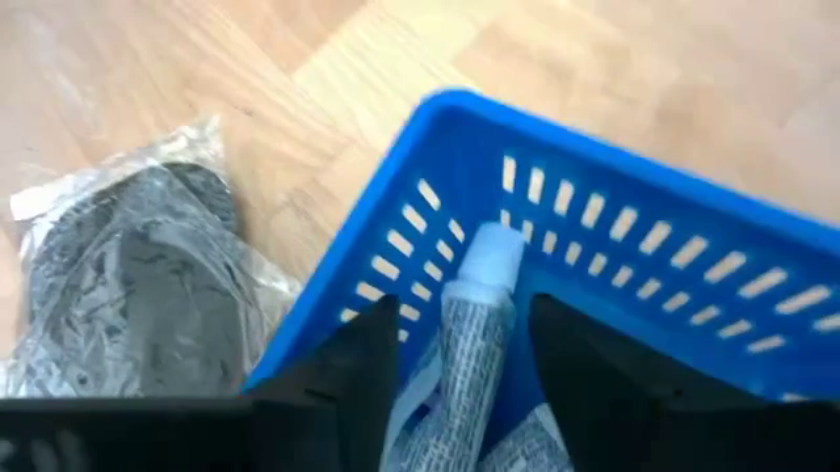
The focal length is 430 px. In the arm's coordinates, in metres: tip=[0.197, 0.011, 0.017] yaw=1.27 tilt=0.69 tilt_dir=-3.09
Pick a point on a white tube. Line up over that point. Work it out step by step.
White tube: at (475, 327)
Going straight down, the gripper lands at: (462, 311)
Error right in the picture ≈ 0.003 m
Error up in the picture ≈ -0.003 m
Picture right, in the arm's axes = (cos(yaw), sin(yaw)) = (cos(1.27), sin(1.27)) = (0.296, 0.955)
Picture up, in the arm's axes = (-sin(yaw), cos(yaw)) = (-0.955, 0.296)
Move = error right * picture right + error up * picture up = 0.003 * (0.296, 0.955) + (-0.003) * (-0.955, 0.296) = (0.004, 0.002) m
Goal = tip + move = (0.197, 0.011) + (0.004, 0.002) = (0.201, 0.013) m
Length of the move = sqrt(0.004^2 + 0.002^2) = 0.004 m
Lined up before the move (within 0.02 m)? 0.004 < 0.02, so yes
